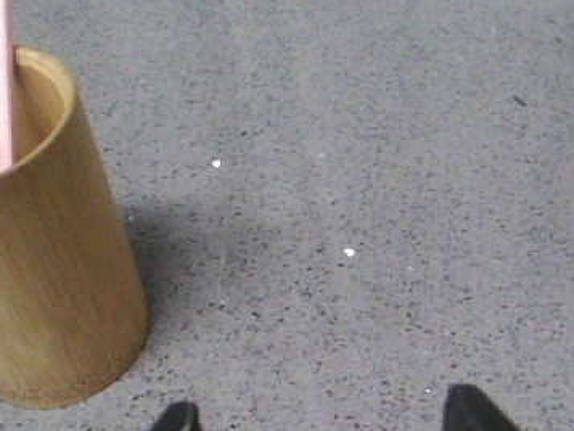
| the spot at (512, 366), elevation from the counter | 0.0 cm |
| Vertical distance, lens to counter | 29.5 cm |
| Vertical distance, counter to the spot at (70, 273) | 7.8 cm |
